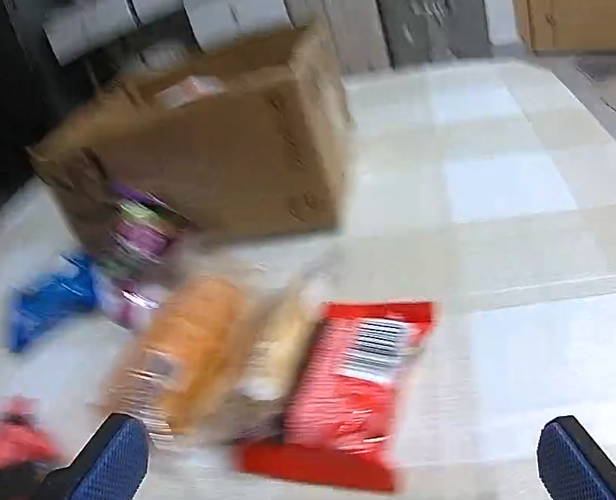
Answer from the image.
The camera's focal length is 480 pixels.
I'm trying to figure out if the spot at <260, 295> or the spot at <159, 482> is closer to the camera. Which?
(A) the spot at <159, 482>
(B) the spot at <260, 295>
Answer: A
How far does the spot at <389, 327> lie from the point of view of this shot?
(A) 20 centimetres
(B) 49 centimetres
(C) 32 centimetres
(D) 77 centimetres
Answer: A
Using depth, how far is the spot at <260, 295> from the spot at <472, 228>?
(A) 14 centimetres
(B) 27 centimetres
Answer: A
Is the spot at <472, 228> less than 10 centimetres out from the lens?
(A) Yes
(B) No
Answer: B
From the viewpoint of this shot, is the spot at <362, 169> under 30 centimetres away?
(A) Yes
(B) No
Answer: B
